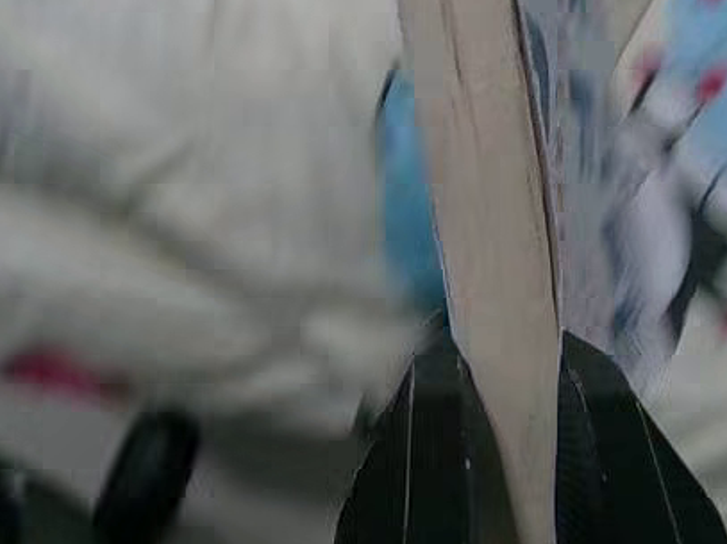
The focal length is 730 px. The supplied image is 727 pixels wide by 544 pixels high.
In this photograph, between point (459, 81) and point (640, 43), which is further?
point (640, 43)

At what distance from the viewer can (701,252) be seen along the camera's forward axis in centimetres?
26.6

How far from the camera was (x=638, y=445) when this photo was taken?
7.8 centimetres

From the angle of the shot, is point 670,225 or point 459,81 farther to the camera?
point 670,225

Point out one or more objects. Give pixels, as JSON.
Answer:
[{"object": "blanket", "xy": [300, 109]}]

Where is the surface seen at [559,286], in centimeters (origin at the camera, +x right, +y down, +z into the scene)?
(2.5, 0.2, 9.2)

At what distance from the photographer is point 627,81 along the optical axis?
27.3 cm

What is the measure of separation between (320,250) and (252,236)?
2.5cm

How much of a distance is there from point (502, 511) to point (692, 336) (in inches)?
8.08

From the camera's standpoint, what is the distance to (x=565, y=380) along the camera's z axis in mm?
90

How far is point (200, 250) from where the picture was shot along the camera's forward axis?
0.888 ft

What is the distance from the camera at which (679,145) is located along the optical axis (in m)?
0.272

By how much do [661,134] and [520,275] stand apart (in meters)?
0.212

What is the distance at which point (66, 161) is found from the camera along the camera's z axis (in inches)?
10.48

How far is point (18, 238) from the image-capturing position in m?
0.276

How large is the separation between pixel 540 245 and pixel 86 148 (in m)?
0.206

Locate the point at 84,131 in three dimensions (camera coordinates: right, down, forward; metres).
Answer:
(-0.090, -0.046, 0.248)
